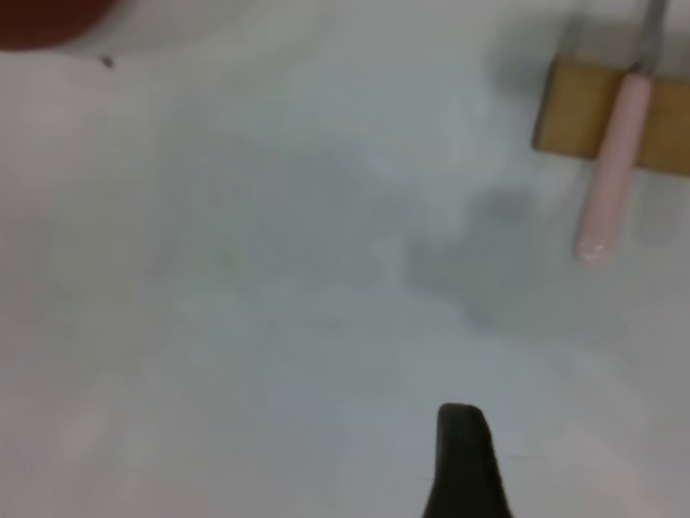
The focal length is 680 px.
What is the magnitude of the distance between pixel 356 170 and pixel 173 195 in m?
0.08

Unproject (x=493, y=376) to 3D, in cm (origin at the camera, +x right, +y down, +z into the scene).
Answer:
(6.3, 5.0, 29.0)

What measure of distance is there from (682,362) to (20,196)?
0.29m

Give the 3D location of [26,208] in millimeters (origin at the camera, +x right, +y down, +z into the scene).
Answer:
(-145, -23, 314)

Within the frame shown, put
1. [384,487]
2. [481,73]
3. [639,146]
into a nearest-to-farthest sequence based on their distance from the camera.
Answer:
[639,146] < [481,73] < [384,487]

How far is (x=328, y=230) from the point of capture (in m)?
0.29

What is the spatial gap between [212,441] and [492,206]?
0.17m

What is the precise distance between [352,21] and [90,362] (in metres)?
0.19

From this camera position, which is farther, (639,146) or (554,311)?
(554,311)

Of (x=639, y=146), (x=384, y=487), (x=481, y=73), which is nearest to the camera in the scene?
(x=639, y=146)

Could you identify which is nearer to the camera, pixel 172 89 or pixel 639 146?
pixel 639 146

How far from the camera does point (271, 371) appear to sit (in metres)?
0.31

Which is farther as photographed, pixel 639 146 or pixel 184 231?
pixel 184 231

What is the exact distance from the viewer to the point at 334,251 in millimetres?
293

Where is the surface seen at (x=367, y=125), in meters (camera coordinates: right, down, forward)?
(0.009, -0.055, 0.283)

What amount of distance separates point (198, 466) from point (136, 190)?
5.18 inches

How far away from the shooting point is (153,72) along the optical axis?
0.967ft

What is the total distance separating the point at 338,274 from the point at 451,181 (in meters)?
0.06

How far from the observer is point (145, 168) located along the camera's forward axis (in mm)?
302

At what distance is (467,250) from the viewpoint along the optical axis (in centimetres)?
28.3

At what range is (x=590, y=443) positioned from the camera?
288 mm

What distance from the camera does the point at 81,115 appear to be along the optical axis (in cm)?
30.3

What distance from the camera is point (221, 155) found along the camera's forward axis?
29.5 centimetres
